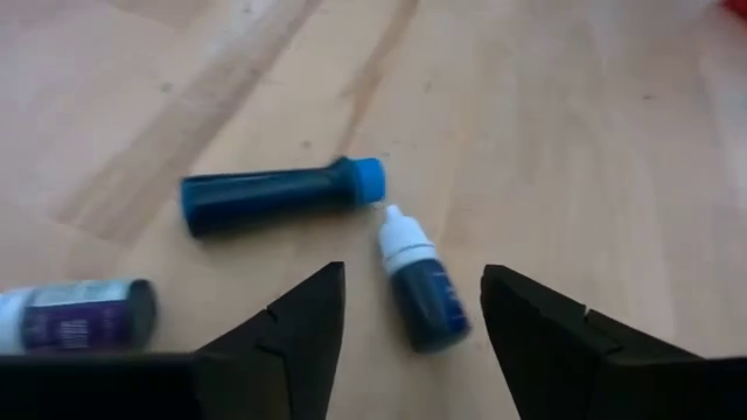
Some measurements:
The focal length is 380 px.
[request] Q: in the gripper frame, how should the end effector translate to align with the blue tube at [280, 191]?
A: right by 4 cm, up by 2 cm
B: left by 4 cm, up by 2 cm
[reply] B: left by 4 cm, up by 2 cm
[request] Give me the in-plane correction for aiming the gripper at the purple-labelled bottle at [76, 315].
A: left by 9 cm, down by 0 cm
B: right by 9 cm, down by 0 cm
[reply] A: left by 9 cm, down by 0 cm
